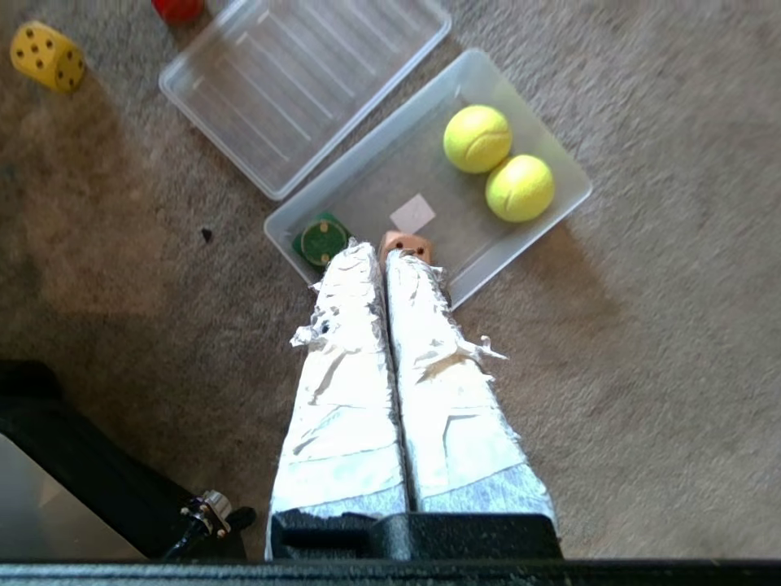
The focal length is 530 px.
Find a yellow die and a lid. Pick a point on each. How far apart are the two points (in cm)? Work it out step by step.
Yellow die: at (45, 54), depth ≈ 51.5 cm
Lid: at (291, 66), depth ≈ 55.9 cm
Gap in the image plane ≈ 24.0 cm
Depth gap = 55.9 - 51.5 = 4.4 cm
Straight-line distance = √(gap in the image plane² + depth gap²) = √(24.0² + 4.4²) = 24.4 cm
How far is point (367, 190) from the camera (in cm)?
56.3
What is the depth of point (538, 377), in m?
0.574
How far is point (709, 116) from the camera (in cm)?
56.6
